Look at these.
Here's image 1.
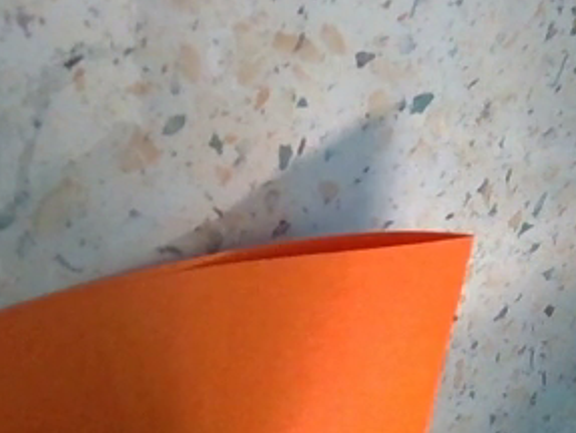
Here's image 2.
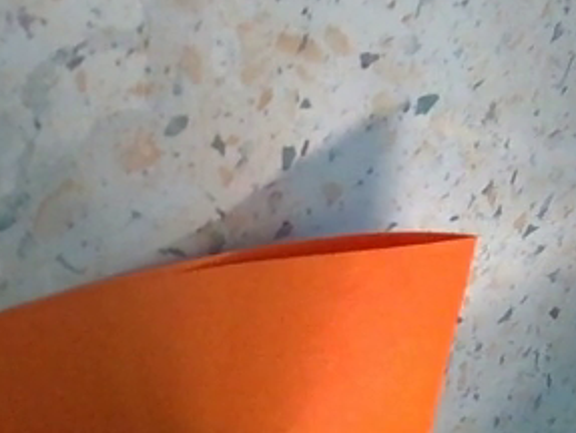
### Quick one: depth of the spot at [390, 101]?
I'd say 0.092 m.

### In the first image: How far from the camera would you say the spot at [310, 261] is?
0.088 m, roughly.

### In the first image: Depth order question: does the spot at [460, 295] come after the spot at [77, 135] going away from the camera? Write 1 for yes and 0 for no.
1

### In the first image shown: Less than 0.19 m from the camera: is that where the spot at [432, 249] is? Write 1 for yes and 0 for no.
1

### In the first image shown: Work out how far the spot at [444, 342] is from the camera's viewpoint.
I'd say 0.110 m.

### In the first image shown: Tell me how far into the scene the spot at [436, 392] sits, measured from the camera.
About 0.117 m from the camera.

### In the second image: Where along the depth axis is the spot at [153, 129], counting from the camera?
Maybe 0.072 m.

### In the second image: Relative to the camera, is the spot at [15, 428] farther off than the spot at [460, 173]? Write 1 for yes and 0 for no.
0

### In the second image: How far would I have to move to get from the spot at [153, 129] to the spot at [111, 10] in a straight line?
0.011 m or so.

